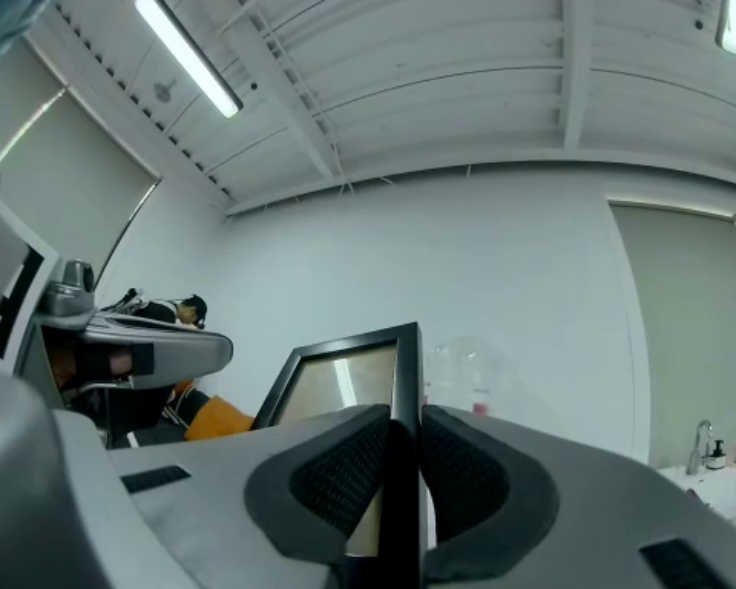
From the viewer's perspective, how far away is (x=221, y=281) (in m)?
2.414

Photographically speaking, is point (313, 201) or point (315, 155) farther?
point (313, 201)

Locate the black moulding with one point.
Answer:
(405, 368)

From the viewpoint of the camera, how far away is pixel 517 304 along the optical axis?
1.000 m

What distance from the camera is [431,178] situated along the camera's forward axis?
1.657 m

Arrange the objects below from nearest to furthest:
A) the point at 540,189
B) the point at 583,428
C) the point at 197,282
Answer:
1. the point at 583,428
2. the point at 540,189
3. the point at 197,282

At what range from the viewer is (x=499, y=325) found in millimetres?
1006

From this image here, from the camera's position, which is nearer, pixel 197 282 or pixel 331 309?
pixel 331 309

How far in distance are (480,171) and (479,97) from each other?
1.729 feet

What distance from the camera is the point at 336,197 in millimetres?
2092

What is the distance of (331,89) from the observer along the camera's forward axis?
1362 millimetres

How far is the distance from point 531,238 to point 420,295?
72.4 centimetres

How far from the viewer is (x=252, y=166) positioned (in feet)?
7.389

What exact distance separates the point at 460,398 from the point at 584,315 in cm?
78.4

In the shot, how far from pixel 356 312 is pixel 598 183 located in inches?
72.97

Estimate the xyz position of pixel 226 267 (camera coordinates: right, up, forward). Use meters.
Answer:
(-1.618, 0.297, 2.504)

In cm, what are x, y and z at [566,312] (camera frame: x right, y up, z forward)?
(94.0, -8.8, 86.4)

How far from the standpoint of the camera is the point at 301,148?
6.258ft
